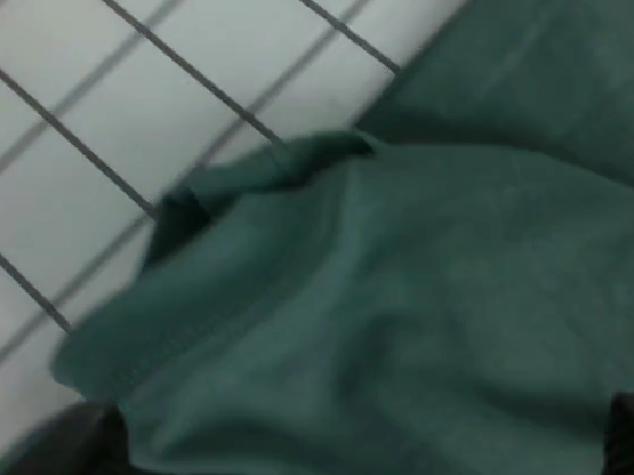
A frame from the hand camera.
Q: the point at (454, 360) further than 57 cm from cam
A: no
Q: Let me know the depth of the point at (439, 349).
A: 25.3 cm
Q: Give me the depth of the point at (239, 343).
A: 25.7 cm
